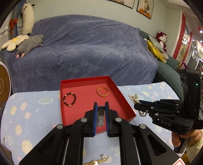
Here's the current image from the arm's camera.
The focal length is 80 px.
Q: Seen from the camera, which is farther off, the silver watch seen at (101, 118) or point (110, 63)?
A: Point (110, 63) is further away.
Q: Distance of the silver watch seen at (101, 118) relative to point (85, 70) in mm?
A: It comes to 695 millimeters.
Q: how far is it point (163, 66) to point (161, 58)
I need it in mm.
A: Approximately 293 millimeters.
